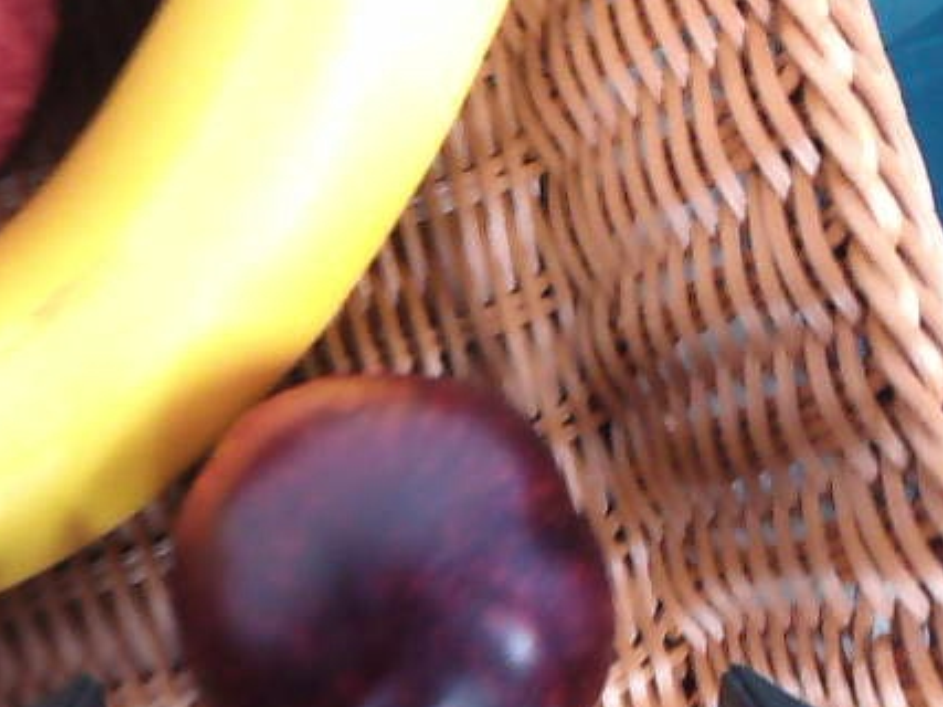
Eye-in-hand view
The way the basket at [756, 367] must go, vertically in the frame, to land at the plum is down.
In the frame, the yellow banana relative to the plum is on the left.
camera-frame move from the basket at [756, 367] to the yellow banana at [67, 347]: 9.5 centimeters left, 0.1 centimeters up and 1.7 centimeters back
